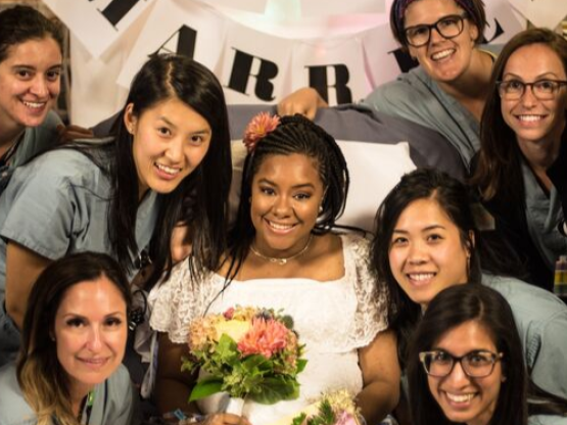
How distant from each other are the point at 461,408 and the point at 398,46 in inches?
80.0

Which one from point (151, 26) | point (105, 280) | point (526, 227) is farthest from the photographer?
point (151, 26)

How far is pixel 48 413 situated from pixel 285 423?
2.06 feet

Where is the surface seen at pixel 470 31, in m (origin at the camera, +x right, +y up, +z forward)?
(0.62, 0.60, 3.32)

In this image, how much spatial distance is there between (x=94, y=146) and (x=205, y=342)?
650 mm

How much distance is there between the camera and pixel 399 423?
115 inches

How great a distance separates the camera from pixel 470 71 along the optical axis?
11.1 ft

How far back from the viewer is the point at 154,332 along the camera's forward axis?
2.93m

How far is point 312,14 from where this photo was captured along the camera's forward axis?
399 centimetres

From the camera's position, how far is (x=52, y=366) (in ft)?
7.85

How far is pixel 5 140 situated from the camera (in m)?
2.87

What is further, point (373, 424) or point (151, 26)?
point (151, 26)

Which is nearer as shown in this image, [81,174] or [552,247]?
[81,174]

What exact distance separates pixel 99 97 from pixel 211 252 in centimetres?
130

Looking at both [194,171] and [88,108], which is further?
[88,108]

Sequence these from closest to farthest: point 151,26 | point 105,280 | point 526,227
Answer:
point 105,280 → point 526,227 → point 151,26

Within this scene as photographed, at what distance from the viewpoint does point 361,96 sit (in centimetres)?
403

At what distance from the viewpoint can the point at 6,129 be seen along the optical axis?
111 inches

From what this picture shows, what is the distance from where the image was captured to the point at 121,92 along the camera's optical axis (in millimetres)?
3904

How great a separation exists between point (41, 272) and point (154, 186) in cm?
37

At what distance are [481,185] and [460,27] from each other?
552 millimetres

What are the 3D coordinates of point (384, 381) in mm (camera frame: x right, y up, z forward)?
(286, -478, 2835)

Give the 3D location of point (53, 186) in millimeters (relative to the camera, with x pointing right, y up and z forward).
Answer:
(-602, 68, 2615)
